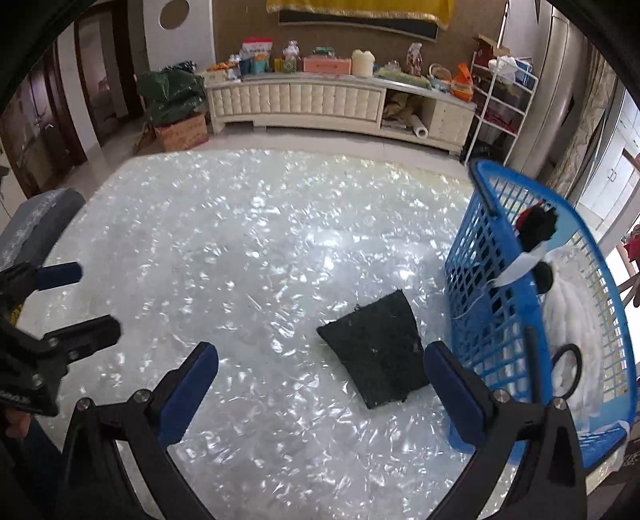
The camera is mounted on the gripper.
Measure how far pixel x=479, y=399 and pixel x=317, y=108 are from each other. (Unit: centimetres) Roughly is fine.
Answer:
159cm
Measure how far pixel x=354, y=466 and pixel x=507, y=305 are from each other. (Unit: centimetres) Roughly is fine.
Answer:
16cm
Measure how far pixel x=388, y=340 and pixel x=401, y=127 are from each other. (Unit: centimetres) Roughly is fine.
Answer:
157cm
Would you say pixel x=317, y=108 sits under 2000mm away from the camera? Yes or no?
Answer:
yes
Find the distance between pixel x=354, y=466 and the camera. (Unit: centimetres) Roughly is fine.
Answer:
15cm
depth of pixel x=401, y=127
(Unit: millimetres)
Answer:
1326mm
